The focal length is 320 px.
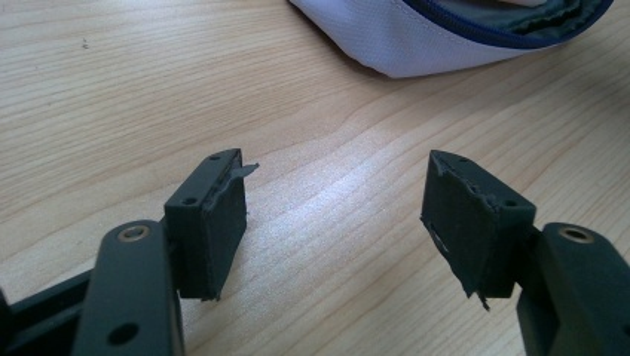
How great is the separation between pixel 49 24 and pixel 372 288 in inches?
6.89

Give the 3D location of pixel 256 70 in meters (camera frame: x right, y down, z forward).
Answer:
(-0.028, -0.051, 0.152)

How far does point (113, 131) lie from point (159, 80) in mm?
30

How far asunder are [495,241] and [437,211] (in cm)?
2.1

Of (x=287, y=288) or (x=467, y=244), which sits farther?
(x=287, y=288)

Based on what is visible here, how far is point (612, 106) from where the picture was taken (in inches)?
7.90

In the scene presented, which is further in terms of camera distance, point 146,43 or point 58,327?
point 146,43

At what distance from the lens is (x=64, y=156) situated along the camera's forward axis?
113mm

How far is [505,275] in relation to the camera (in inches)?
2.88

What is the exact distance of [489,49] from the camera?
0.149 meters

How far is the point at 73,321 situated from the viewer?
0.198 ft

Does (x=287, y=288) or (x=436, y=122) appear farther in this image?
(x=436, y=122)

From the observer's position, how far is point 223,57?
152 millimetres

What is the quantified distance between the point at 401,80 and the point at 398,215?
0.079m

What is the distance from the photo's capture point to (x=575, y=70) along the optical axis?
0.213m

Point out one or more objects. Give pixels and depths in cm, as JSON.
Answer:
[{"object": "counter", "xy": [110, 89], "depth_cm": 13.1}]

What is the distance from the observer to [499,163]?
0.155 m

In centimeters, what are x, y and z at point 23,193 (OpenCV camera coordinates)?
(-9.5, 0.5, 10.4)
